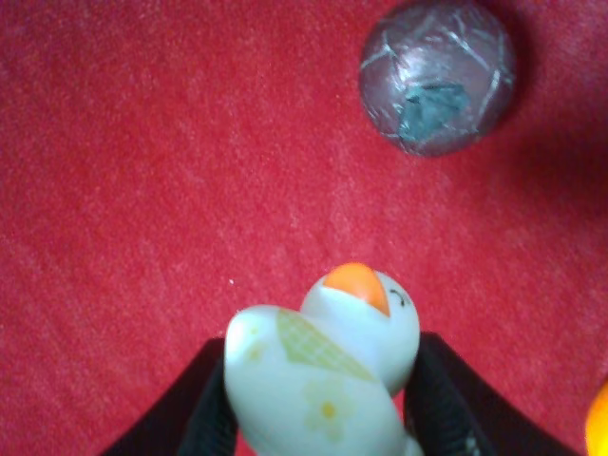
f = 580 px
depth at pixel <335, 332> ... 4.0 inches
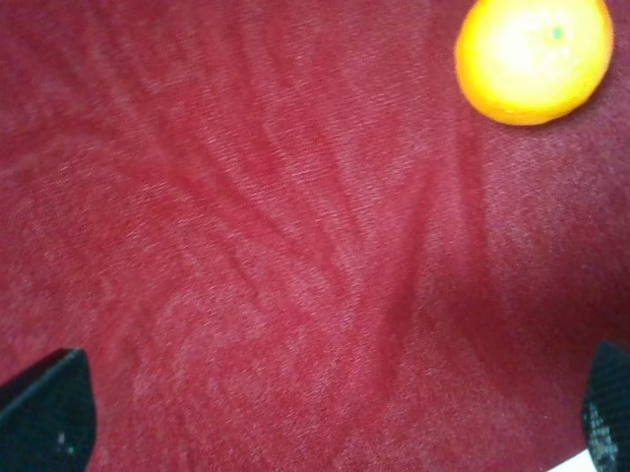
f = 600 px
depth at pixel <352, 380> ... 14.3 inches
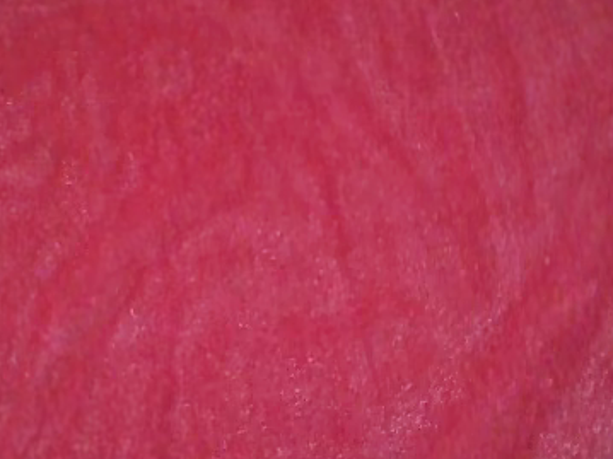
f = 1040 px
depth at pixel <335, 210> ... 15.5 inches
